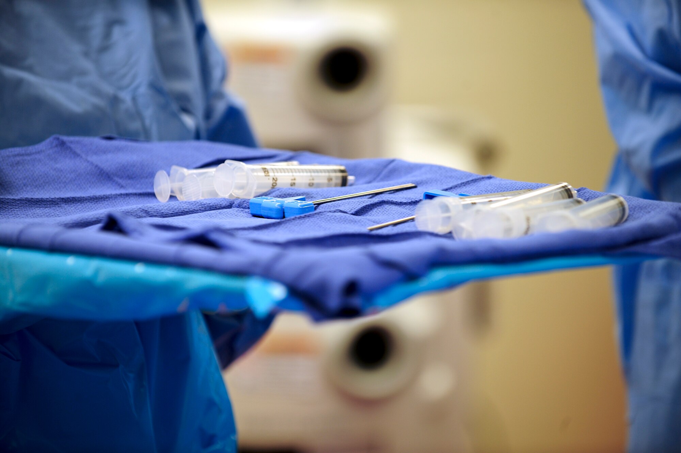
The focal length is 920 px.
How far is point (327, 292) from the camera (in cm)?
55.1
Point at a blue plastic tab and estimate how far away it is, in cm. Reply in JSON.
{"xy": [270, 206], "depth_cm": 72.5}
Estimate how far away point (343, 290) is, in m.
0.55
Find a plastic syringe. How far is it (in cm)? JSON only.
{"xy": [192, 182], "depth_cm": 80.5}
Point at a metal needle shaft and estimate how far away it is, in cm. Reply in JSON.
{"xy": [363, 193], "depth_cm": 77.8}
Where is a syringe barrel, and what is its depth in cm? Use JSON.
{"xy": [275, 178], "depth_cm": 81.5}
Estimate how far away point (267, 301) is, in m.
0.56
